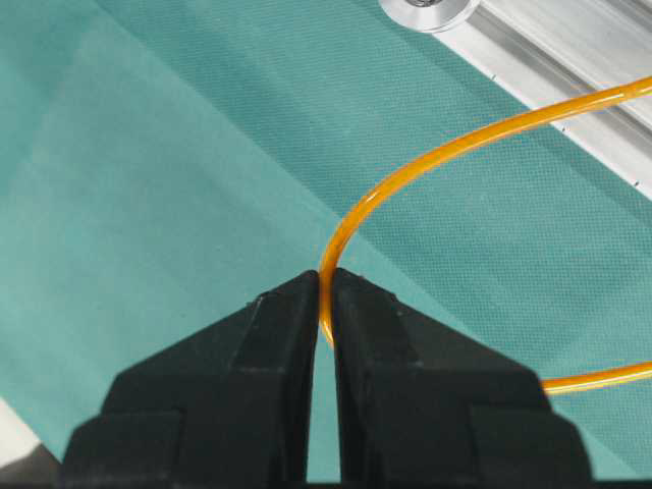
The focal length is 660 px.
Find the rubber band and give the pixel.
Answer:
[426, 163]

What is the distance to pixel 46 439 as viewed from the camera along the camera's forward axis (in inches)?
16.41

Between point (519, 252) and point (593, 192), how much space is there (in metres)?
0.038

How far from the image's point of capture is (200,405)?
74mm

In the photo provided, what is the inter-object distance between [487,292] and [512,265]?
0.016m

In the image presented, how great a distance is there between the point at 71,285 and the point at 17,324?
0.179 feet

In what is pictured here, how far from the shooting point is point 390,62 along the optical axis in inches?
10.93

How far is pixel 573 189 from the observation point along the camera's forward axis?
0.262 meters

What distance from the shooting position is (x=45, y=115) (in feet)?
1.166

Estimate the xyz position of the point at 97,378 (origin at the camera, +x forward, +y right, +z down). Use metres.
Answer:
(0.386, -0.131, 0.072)

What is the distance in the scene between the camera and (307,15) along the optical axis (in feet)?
0.941

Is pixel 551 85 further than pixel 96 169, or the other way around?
pixel 96 169

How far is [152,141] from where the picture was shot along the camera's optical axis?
0.333m

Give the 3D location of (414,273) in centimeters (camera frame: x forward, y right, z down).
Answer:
(29.5, 4.1, 0.9)

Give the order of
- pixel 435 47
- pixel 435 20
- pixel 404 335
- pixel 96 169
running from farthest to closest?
pixel 96 169, pixel 435 47, pixel 435 20, pixel 404 335

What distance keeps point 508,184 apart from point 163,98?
0.170 metres

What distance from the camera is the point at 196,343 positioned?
9.2 cm

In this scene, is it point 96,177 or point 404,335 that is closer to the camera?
point 404,335
